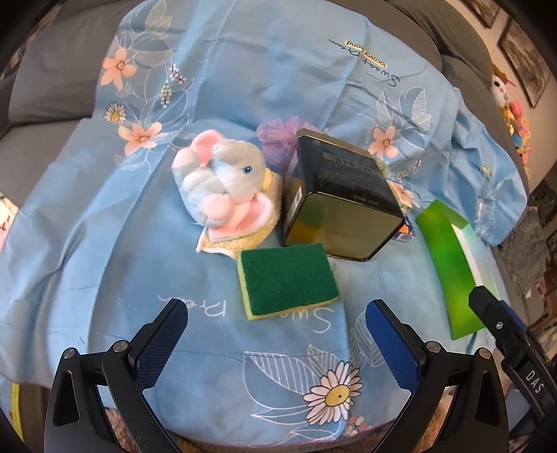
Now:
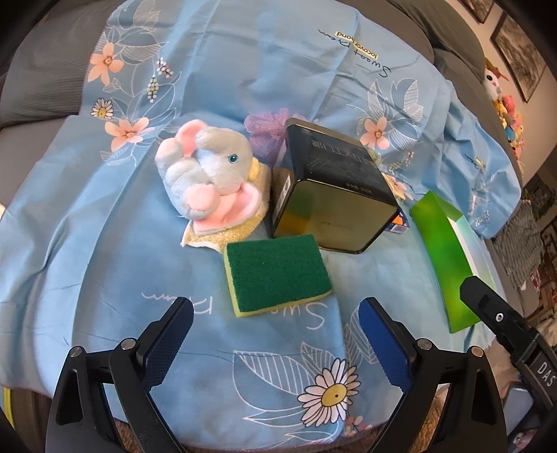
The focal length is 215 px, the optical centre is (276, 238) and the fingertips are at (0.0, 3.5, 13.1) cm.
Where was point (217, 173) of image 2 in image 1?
[232, 184]
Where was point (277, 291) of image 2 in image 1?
[287, 296]
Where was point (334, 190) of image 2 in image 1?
[342, 202]
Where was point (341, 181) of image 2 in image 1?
[349, 193]
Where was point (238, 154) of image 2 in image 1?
[252, 166]
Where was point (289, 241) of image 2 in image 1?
[299, 249]
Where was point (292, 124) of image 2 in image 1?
[303, 136]
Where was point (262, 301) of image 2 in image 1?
[273, 306]
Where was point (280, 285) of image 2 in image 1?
[290, 291]
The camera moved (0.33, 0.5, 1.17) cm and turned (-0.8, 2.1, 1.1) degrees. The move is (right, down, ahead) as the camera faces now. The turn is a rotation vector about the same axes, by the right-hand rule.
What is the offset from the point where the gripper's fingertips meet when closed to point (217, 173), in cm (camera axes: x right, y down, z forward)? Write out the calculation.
Same point in image 1: (232, 184)
Lens distortion: small
Without the rotation = (232, 184) rotated by (0.8, -2.1, -1.1) degrees = (222, 181)
Shift in y = 181 - 173 = 8 px, too small to triangulate
Estimated depth: about 18.7 cm
Right of the camera: about -5.4 cm
Down from the camera: about -5.9 cm
Offset = (right, down, depth) - fingertips = (-5.4, -5.9, 18.7) - (0.0, 3.5, 13.1) = (-5.4, -9.4, 5.6) cm
Would the fingertips close on that exact spot? no
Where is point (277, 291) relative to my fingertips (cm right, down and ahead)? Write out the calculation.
Same point in image 1: (287, 296)
Lens distortion: small
Without the rotation = (287, 296) rotated by (0.8, -2.1, -1.1) degrees = (280, 293)
Shift in x = 280 - 277 = 3 px, too small to triangulate
Estimated depth: about 17.5 cm
Right of the camera = (x - centre x) * depth / focal length = (277 - 276) * 17.5 / 215 = 0.1 cm
Down from the camera = (y - centre y) * depth / focal length = (291 - 238) * 17.5 / 215 = 4.3 cm
Offset = (right, down, depth) - fingertips = (0.1, 4.3, 17.5) - (0.0, 3.5, 13.1) = (0.1, 0.8, 4.4) cm
Would the fingertips close on that exact spot? no
